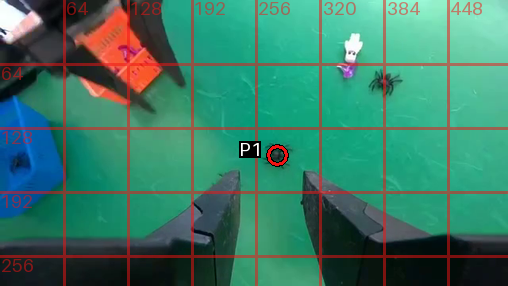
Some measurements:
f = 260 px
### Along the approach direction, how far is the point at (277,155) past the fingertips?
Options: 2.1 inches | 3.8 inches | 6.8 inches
6.8 inches

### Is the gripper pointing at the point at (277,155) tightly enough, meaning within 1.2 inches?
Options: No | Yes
No

